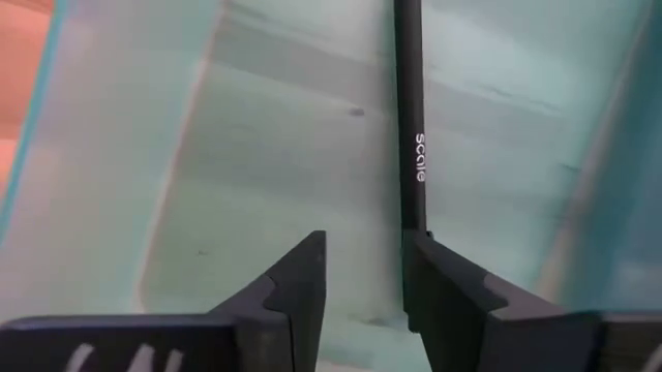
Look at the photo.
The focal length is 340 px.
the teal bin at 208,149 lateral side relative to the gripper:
left
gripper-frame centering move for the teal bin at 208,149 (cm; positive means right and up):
-5.9, 2.5
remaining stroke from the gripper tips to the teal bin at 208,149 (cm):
2.8
